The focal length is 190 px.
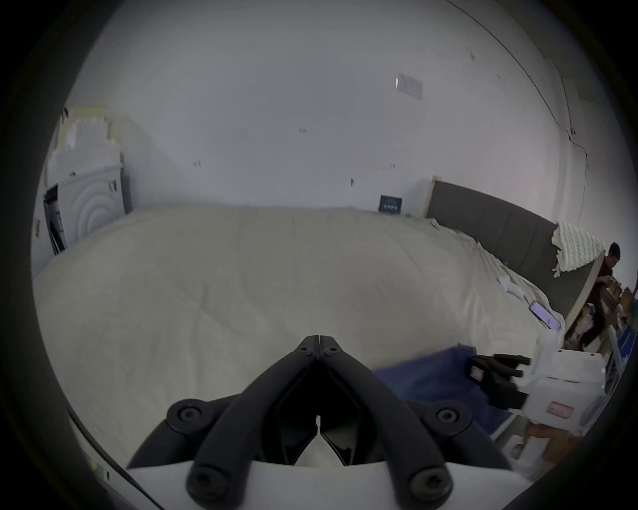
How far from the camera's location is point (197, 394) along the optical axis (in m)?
0.163

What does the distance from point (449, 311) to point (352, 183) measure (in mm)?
969

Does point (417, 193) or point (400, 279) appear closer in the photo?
point (400, 279)

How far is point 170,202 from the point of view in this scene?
0.970 metres

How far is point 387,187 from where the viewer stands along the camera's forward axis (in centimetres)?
116.8

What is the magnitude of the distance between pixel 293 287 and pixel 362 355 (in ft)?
0.647

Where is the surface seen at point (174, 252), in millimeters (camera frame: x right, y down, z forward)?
(-421, -10, 443)

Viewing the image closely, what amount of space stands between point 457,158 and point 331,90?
1088 mm

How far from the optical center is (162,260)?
398mm

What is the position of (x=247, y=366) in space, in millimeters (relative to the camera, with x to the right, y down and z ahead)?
(-100, 155, 221)

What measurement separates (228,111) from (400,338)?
1302 mm

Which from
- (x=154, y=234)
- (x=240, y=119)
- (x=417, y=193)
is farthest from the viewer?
(x=417, y=193)

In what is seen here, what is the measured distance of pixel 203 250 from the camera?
0.470m

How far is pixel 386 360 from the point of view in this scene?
25.7 cm

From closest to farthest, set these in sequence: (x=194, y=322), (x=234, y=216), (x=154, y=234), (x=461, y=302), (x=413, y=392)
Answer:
(x=413, y=392) < (x=194, y=322) < (x=461, y=302) < (x=154, y=234) < (x=234, y=216)

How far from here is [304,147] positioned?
98.4 cm

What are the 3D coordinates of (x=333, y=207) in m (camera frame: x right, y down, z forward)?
(0.087, -0.298, 1.136)

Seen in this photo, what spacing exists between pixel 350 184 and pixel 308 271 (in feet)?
2.827

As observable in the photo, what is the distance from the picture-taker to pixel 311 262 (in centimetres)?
48.8

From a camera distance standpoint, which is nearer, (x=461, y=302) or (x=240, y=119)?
(x=461, y=302)

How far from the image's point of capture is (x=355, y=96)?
2.822 ft

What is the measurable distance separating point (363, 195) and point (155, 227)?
116.5cm

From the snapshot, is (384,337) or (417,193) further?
(417,193)
